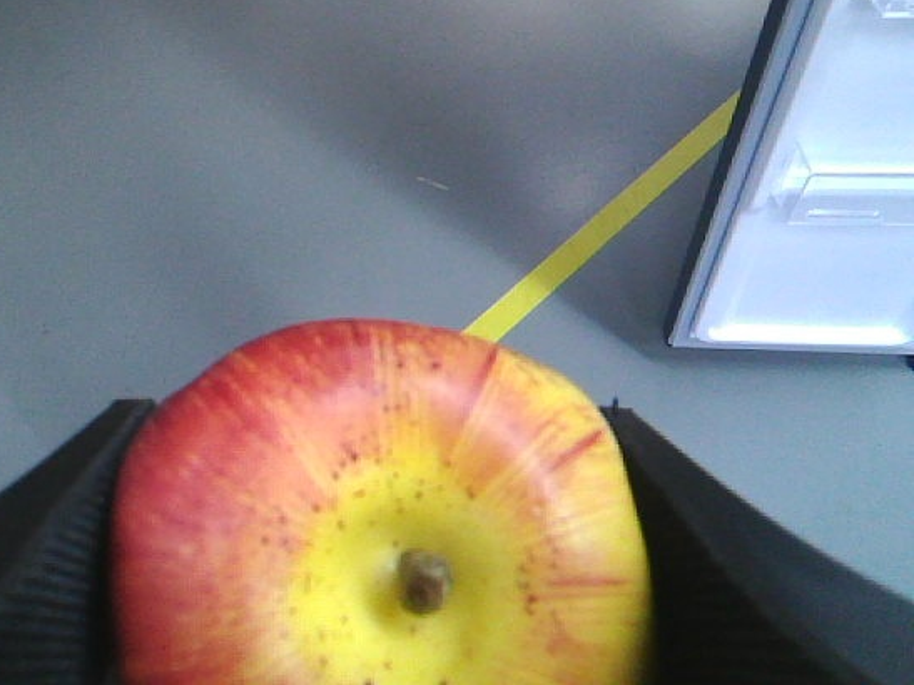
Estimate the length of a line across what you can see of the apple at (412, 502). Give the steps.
Physical size ~ 6.0 cm
Edge pixels: (116, 502), (632, 502)
Size in pixels = 632 - 116 = 516 px
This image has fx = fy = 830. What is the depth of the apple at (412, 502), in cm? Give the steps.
Depth = focal length * physical size / size in pixels = 830 * 6.0 / 516 = 9.7 cm
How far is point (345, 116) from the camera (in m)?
1.742
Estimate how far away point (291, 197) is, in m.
1.590
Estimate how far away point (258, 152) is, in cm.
168.3
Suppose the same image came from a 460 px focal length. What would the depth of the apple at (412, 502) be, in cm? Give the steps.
Depth = focal length * physical size / size in pixels = 460 * 6.0 / 516 = 5.3 cm
